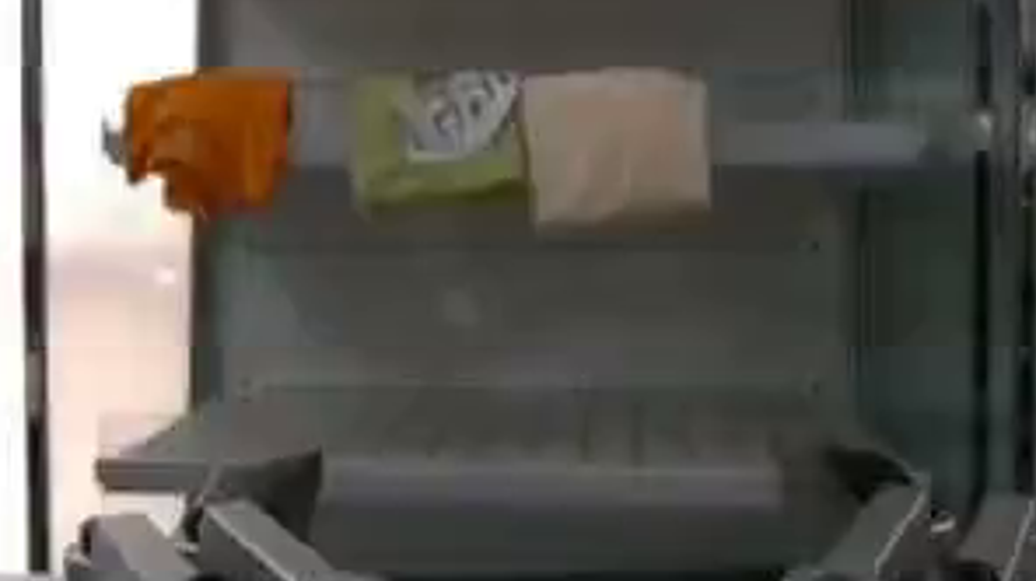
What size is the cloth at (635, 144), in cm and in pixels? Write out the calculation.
Actual size ≈ 18.7 cm
Edge pixels: (531, 154), (709, 137)
Apparent size = √((709 − 531)² + (154 − 137)²) = 179 px
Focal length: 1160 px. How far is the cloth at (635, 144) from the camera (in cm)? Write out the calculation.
Depth = focal length × actual size / apparent size = 1160 × 18.7 / 179 = 121.2 cm
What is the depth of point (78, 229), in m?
1.868
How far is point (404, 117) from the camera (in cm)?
125.0
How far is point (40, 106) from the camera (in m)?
1.186
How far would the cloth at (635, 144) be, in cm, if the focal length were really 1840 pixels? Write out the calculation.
Depth = focal length × actual size / apparent size = 1840 × 18.7 / 179 = 192.2 cm
